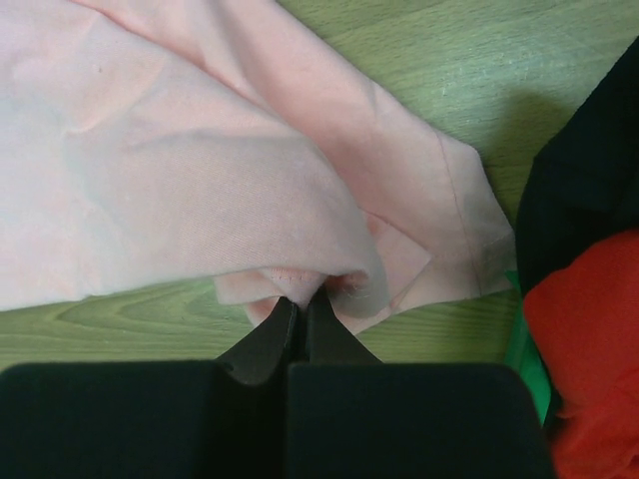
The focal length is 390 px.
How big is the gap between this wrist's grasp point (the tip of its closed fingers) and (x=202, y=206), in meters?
0.059

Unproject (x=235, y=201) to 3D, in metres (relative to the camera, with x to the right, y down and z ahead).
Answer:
(-0.035, -0.016, 0.157)

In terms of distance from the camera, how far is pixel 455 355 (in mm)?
197

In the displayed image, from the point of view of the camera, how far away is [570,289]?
103mm

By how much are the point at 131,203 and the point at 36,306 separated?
11.6 centimetres

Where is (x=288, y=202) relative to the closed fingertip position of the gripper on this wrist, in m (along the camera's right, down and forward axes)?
(-0.007, -0.035, 0.001)

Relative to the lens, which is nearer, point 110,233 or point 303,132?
point 303,132

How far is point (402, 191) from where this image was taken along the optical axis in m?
0.179

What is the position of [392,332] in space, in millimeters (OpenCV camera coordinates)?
(36, 47, 200)

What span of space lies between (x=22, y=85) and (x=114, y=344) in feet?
0.490

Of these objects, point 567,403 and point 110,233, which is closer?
point 567,403

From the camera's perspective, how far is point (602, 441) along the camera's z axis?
0.475ft

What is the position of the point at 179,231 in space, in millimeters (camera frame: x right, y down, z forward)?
(-63, -5, 173)

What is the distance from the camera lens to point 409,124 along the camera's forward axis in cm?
16.9

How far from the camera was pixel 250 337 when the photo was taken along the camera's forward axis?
0.096 meters

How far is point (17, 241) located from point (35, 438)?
0.248m

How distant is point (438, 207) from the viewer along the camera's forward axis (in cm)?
17.7

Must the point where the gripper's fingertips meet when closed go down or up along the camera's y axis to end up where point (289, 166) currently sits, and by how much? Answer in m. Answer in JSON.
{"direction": "up", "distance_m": 0.050}

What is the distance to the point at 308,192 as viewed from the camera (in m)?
0.152

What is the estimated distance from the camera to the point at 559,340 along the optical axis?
0.343 feet

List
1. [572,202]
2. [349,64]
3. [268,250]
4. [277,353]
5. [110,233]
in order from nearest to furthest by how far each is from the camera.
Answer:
[277,353]
[572,202]
[268,250]
[349,64]
[110,233]

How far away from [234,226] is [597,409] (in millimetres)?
149

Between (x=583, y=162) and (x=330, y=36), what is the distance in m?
0.117

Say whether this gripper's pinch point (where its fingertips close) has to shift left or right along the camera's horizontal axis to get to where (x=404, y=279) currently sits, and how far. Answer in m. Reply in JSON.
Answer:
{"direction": "right", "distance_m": 0.045}

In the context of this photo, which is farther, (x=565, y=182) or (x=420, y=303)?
(x=420, y=303)

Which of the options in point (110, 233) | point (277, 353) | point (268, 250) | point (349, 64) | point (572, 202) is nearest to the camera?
point (277, 353)

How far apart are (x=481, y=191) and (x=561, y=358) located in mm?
86
